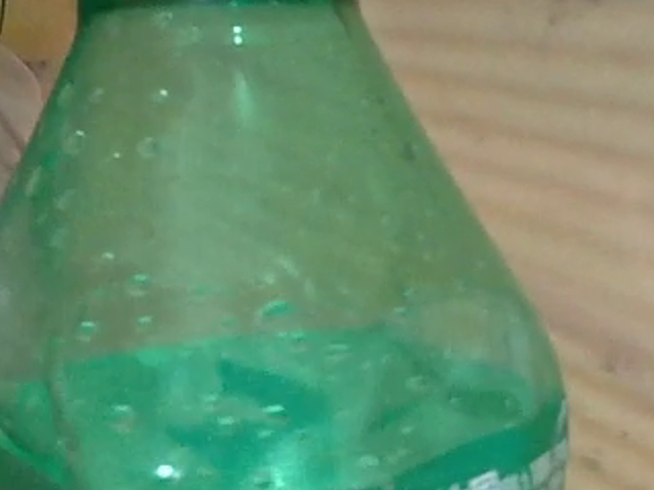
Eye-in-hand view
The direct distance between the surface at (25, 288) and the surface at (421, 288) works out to 3.6 cm.
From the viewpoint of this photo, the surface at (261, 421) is 6.4 cm away.
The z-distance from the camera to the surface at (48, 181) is 7.5 cm.
